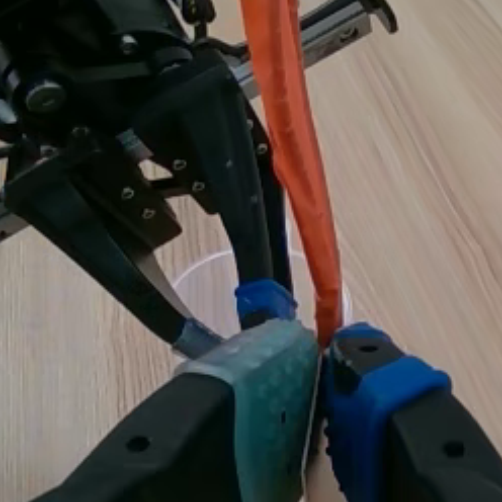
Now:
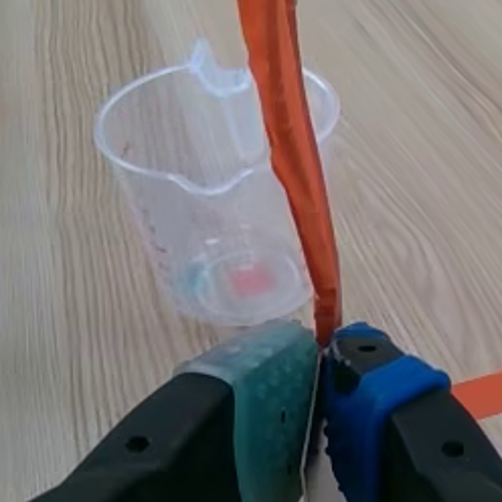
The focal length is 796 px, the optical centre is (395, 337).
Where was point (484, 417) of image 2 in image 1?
out of view
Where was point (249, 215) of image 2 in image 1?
hidden
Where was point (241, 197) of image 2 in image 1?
hidden
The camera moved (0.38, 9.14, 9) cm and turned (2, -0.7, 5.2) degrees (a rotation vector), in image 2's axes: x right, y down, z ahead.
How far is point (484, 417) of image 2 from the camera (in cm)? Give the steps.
In image 1: out of view, so can't triangulate
Estimated depth ≈ 30.5 cm
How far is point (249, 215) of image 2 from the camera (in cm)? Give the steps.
In image 1: hidden, so can't triangulate
Estimated depth ≈ 28.4 cm
